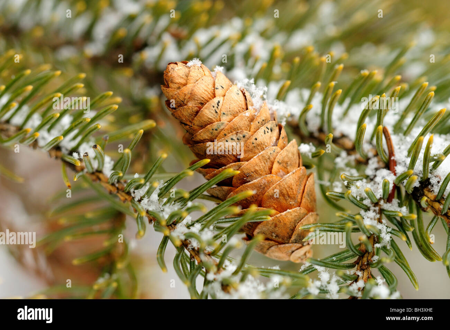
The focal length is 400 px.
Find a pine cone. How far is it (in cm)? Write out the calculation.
Position in the image: (249, 155)
Opposite edges: (178, 62), (311, 254)
Span in pixels = √((311 − 178)² + (254 − 62)²) = 234 px
True span ≈ 4.3 cm
Depth = focal length × true span / span in pixels = 400 × 4.3 / 234 = 7.4 cm
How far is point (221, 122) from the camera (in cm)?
7.3
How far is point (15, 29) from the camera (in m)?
0.111
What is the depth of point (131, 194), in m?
0.079
